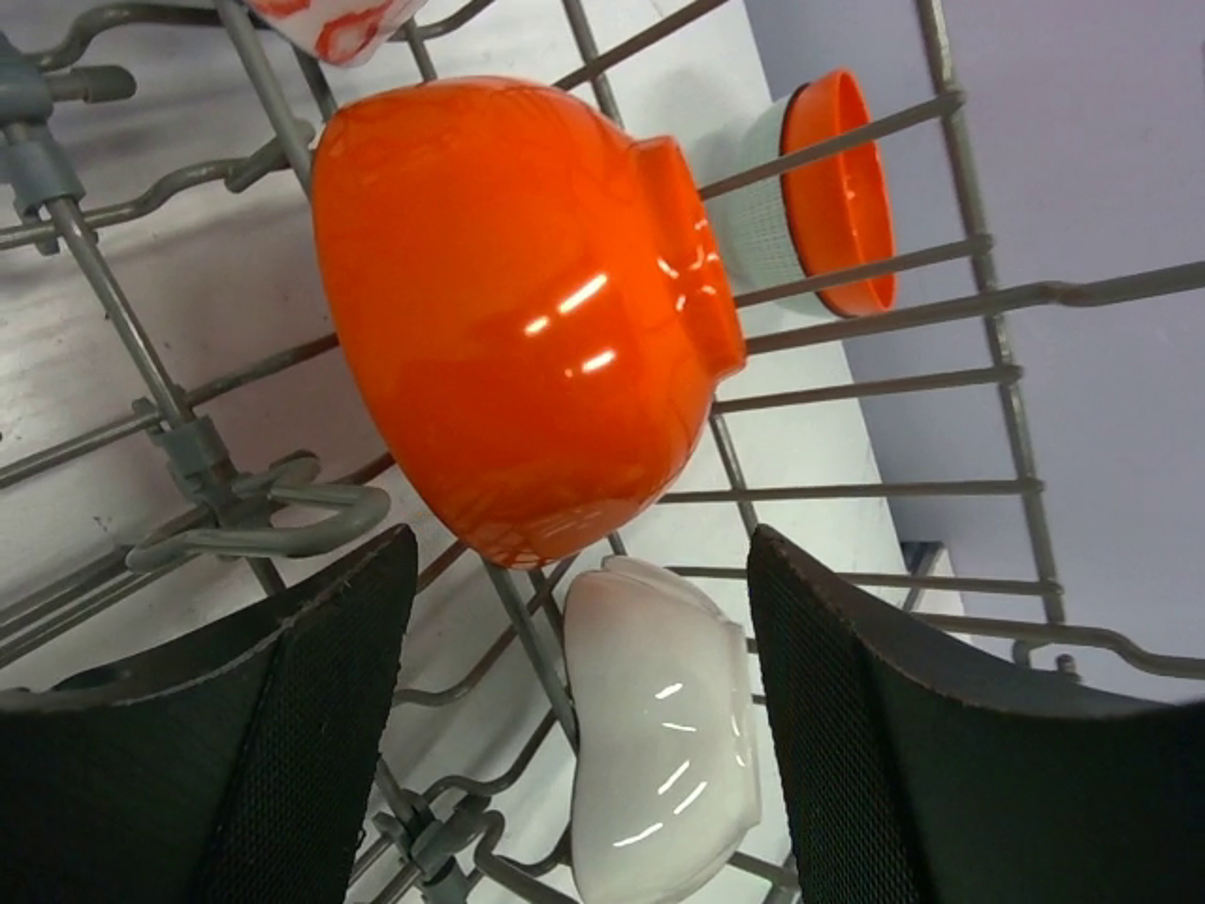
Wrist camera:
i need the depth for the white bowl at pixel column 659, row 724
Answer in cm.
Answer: 17.2 centimetres
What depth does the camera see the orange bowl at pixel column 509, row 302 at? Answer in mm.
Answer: 123 millimetres
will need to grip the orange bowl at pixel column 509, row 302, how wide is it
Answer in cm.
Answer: 7.2 centimetres
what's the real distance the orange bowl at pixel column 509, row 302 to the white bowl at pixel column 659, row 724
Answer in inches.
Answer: 4.1 inches
